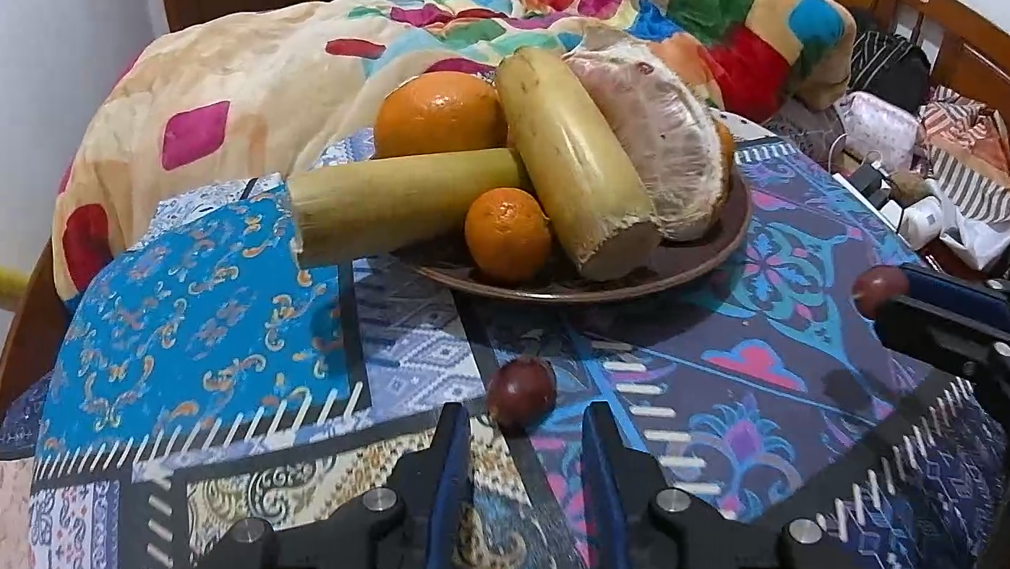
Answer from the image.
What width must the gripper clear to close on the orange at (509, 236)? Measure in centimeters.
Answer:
2.8cm.
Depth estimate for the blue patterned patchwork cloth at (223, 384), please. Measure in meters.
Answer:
0.145m.
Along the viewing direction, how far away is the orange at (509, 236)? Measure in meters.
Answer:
0.144m.
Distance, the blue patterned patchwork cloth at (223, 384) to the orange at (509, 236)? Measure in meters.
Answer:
0.127m.
